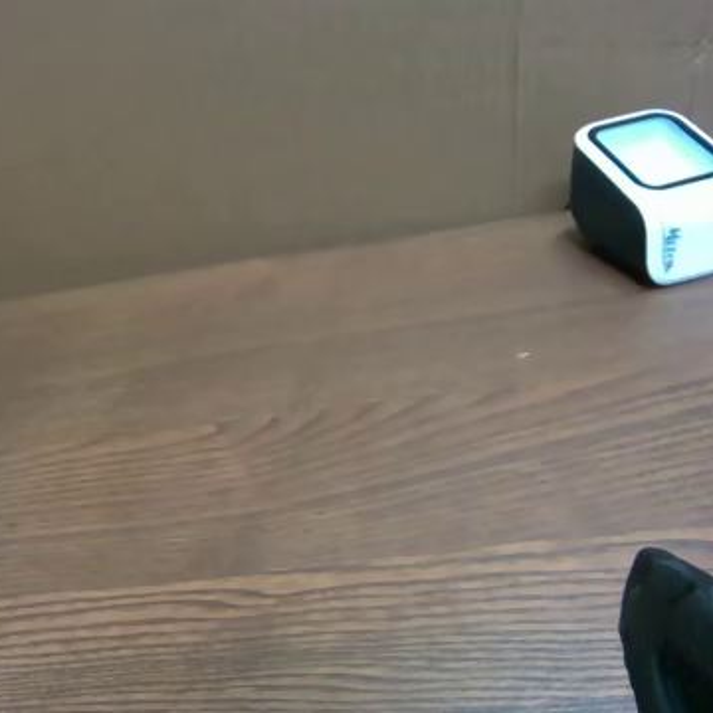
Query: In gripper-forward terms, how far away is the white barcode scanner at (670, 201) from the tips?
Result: 0.361 m
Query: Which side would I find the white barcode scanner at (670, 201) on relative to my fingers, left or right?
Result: Right
